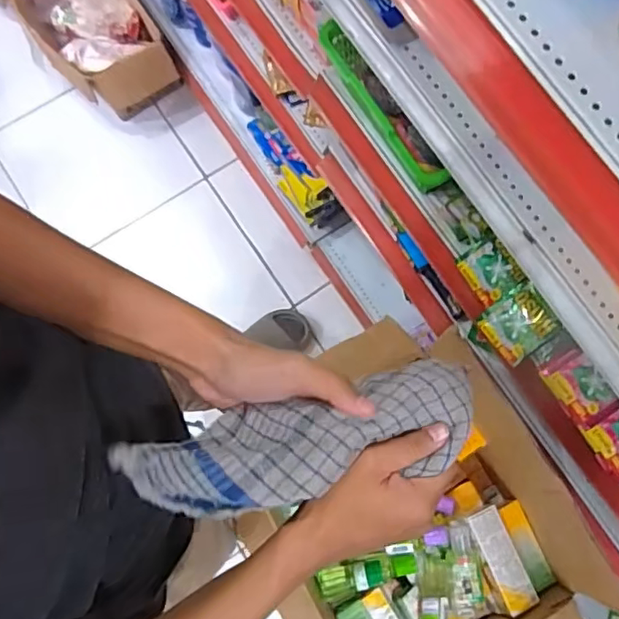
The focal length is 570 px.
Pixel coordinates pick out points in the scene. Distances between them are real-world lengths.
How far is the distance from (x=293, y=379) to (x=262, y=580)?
129 mm

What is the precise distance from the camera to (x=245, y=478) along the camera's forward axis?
35.7 centimetres

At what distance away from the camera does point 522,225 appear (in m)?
0.528

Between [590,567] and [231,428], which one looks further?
[590,567]

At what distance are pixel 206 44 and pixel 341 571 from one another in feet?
4.216

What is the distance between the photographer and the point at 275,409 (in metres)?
0.379

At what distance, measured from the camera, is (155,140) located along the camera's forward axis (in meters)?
1.569

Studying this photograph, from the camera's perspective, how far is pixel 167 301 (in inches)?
15.26

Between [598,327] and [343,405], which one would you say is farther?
[598,327]

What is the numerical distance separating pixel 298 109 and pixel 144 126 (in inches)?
25.58

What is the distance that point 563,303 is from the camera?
1.710 feet

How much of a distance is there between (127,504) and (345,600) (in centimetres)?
36.0

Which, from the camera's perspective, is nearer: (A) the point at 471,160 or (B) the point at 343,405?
(B) the point at 343,405

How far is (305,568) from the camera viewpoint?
361mm

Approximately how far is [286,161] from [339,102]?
493 mm

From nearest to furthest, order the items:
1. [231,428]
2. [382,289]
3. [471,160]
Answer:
[231,428], [471,160], [382,289]

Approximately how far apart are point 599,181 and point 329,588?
54.0 centimetres

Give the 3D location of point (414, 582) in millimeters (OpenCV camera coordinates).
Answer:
(131, 335, 674)

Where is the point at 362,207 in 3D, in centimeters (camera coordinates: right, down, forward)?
(9.3, -16.6, 96.0)

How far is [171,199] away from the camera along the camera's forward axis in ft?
5.112

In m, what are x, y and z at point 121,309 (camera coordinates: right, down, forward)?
(-0.117, 0.002, 0.383)

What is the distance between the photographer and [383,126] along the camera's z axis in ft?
2.213

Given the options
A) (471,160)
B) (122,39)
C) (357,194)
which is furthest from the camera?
(122,39)
